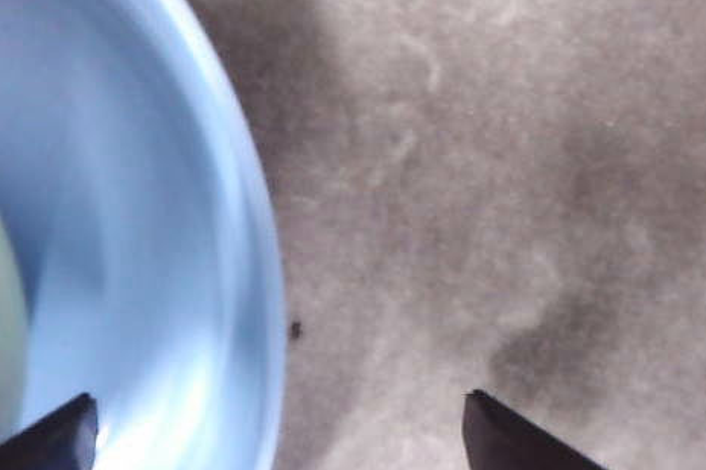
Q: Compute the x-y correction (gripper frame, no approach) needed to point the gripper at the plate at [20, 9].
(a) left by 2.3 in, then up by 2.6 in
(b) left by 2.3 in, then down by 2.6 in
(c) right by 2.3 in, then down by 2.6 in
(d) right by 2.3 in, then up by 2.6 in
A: (a)
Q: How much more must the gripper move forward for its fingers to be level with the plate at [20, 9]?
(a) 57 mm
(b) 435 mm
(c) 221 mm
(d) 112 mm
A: (a)
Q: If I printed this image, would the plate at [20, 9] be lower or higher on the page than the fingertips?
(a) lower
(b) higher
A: (b)
